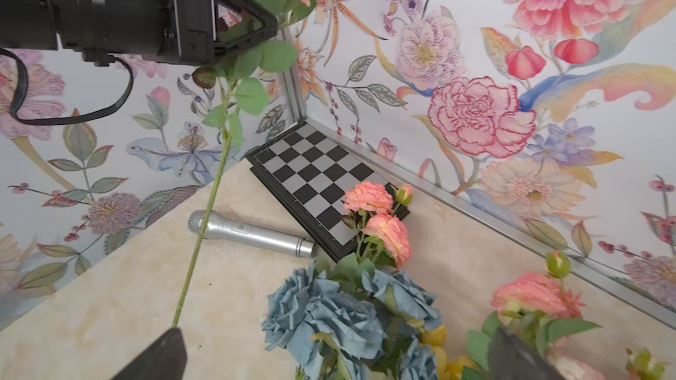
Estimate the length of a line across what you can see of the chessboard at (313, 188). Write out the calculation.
Real size ≈ 16.7 cm
Opposite edges: (290, 212), (349, 152)
Apparent size = √((349 - 290)² + (212 - 152)²) = 84 px
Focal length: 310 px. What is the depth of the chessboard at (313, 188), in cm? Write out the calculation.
Distance from the camera = focal length · real size / apparent size = 310 · 16.7 / 84 = 61.6 cm
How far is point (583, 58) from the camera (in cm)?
34.2
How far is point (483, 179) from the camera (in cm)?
52.2
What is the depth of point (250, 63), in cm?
24.9
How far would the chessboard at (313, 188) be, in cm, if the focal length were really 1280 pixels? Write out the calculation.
Distance from the camera = focal length · real size / apparent size = 1280 · 16.7 / 84 = 254.5 cm
